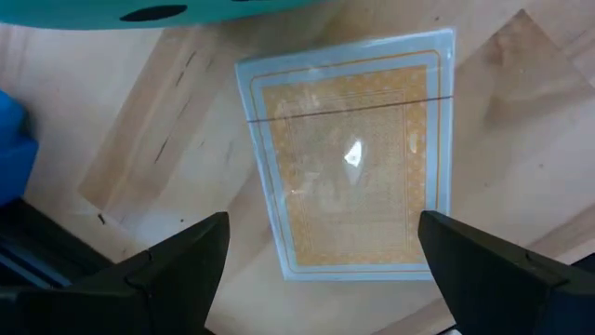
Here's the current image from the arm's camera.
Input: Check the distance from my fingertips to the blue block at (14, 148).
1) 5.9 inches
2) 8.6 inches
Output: 1)
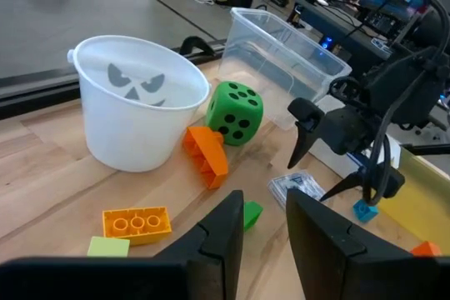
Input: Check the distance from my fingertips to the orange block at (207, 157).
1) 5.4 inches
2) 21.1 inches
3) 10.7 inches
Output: 3)
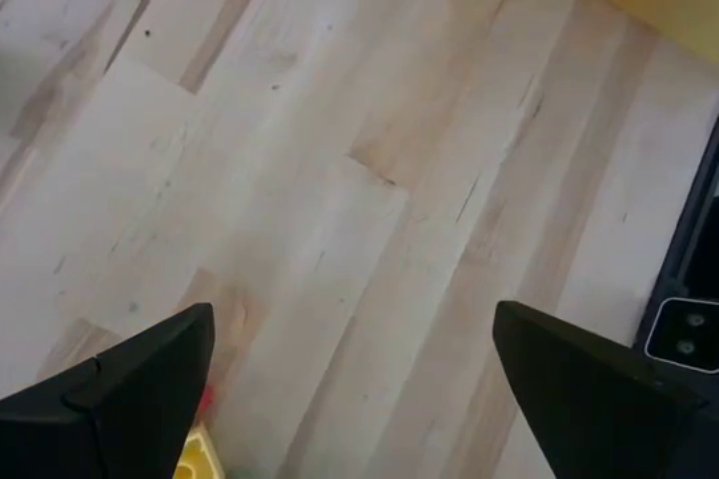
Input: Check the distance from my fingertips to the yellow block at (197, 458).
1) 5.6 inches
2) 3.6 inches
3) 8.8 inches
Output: 1)
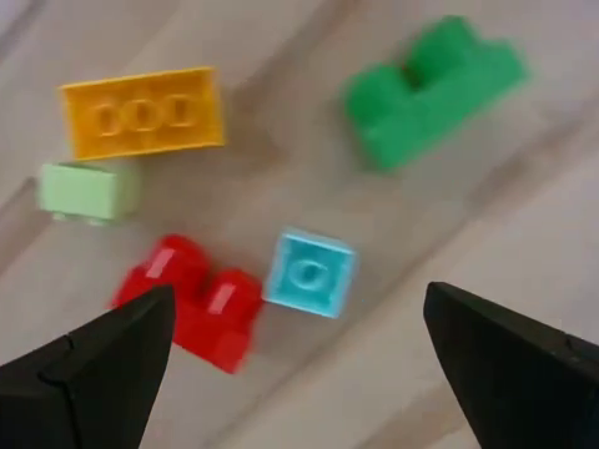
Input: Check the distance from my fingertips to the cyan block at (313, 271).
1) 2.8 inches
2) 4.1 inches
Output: 1)
